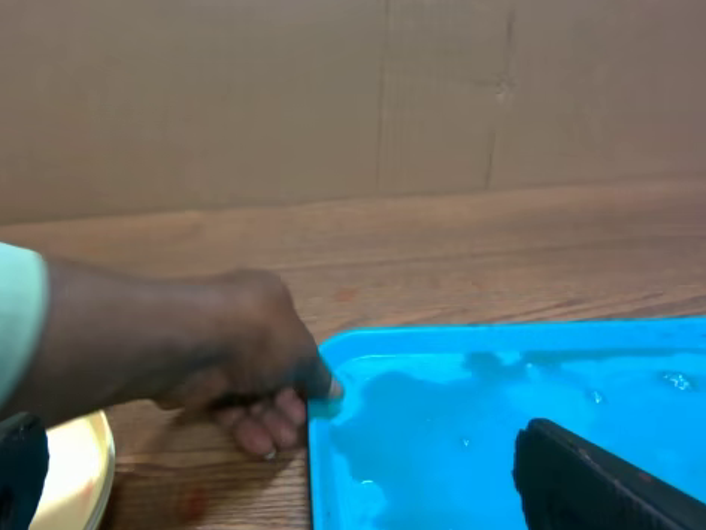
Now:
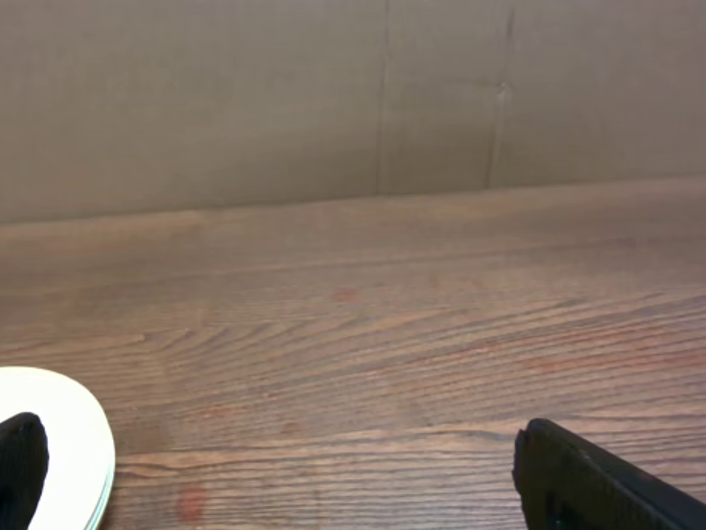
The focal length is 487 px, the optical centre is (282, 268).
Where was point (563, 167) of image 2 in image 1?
[563, 167]
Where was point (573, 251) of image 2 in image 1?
[574, 251]
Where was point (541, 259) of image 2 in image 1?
[541, 258]
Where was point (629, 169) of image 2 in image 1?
[629, 168]
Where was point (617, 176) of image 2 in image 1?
[617, 176]
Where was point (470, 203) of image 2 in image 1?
[471, 203]
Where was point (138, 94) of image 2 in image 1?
[138, 94]
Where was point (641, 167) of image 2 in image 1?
[641, 167]
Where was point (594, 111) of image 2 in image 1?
[595, 110]
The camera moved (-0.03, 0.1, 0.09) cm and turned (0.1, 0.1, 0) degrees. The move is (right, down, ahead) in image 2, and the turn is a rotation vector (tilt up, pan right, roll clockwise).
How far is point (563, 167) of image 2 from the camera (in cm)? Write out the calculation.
In image 1: (563, 167)
Lens distortion: small
With the camera's turn undone = (563, 167) rotated by (-0.1, -0.1, 0) degrees = (562, 168)
Shift in x = 562 − 563 = -1 px, too small to triangulate
Depth by eye ≈ 63.1 cm
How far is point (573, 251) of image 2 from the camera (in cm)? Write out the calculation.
In image 1: (574, 251)
Lens distortion: small
With the camera's turn undone = (574, 251) rotated by (-0.1, -0.1, 0) degrees = (573, 252)
Shift in y = 252 − 251 = 1 px, too small to triangulate
Depth by eye ≈ 48.6 cm
